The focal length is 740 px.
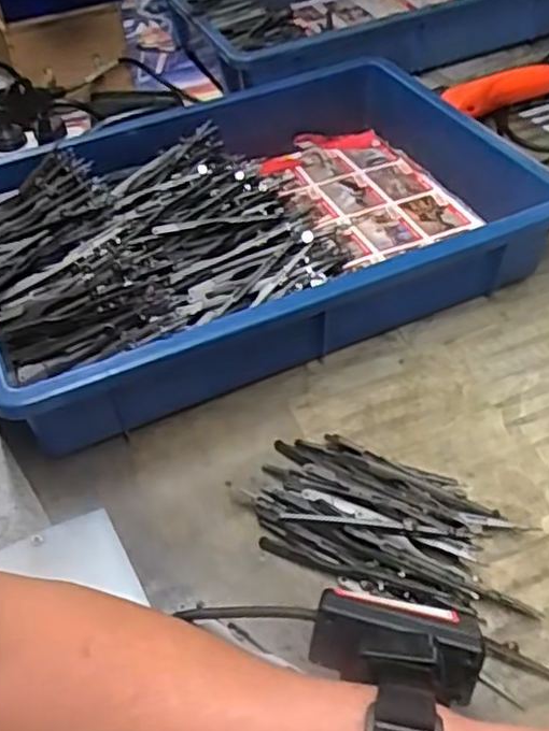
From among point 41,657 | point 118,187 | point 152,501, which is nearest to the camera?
point 41,657

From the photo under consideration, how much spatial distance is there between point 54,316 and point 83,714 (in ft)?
0.92

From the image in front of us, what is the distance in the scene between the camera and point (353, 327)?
538 mm

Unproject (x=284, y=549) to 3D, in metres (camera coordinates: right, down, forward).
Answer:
(0.006, 0.107, 0.434)

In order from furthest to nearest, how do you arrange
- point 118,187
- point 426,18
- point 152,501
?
point 426,18 → point 118,187 → point 152,501

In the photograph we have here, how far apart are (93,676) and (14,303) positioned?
297mm

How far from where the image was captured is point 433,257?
1.664 feet

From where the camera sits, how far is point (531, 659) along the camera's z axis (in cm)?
39.1

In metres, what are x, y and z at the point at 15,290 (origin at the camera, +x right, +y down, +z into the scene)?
(-0.181, -0.052, 0.515)

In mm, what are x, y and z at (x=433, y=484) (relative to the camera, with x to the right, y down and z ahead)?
(96, 72, 455)

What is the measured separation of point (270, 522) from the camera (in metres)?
0.44

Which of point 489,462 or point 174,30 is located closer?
point 489,462

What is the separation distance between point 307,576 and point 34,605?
176mm

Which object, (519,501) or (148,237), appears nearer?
(519,501)

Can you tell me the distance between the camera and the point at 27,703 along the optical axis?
0.28 meters

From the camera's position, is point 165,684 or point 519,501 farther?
point 519,501

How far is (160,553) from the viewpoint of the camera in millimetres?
443

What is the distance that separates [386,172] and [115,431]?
37.1cm

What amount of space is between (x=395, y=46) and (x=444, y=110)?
184 mm

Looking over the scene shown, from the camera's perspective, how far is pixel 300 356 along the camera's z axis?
0.53 m

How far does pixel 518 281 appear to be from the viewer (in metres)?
0.59

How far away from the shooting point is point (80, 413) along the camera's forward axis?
0.45 m

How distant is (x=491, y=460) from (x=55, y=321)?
0.972 ft
